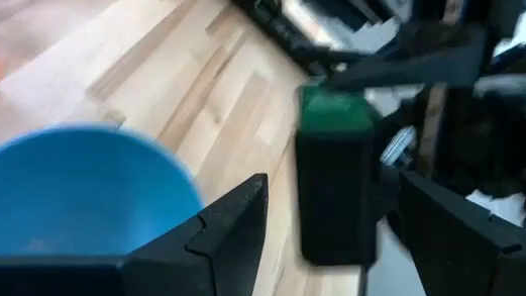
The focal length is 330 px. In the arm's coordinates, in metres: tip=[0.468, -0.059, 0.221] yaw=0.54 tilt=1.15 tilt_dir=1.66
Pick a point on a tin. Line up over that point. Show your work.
Tin: pixel (334, 176)
Spot straight below the gripper: (334, 185)
Gap right in the picture ≈ 0.000 m
Gap up in the picture ≈ 0.004 m
Picture right, in the arm's axes = (cos(yaw), sin(yaw)) = (cos(0.54), sin(0.54)) = (0.858, 0.514)
Picture up, in the arm's axes = (-sin(yaw), cos(yaw)) = (-0.514, 0.858)
Move = gap right × picture right + gap up × picture up = 0.000 × (0.858, 0.514) + 0.004 × (-0.514, 0.858) = (-0.002, 0.003) m
New position = tip + move = (0.468, -0.059) + (-0.002, 0.003) = (0.466, -0.056) m
Distance to move = √((-0.002)² + 0.003²) = 0.004 m
Lined up before moving (within 0.02 m)? 0.004 < 0.02, so yes
